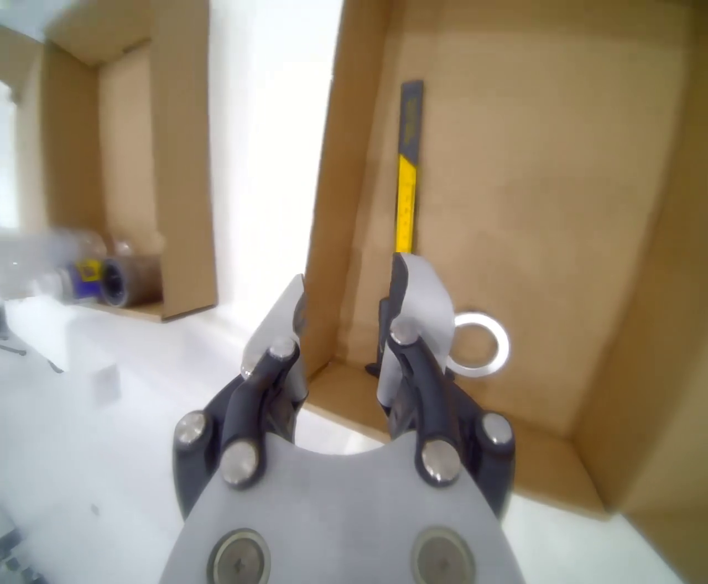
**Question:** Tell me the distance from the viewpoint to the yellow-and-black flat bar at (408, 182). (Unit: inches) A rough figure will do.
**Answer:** Depth: 8 in.

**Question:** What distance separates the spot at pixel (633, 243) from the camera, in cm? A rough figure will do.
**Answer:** The depth is 16 cm.

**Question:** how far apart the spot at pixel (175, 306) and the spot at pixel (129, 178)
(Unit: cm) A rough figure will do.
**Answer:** Somewhere around 20 cm.

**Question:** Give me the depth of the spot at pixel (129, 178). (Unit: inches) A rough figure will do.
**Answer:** 13 in from the camera.

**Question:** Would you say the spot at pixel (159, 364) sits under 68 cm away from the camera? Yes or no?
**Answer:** Yes.

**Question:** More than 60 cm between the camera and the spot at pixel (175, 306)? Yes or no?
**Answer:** No.

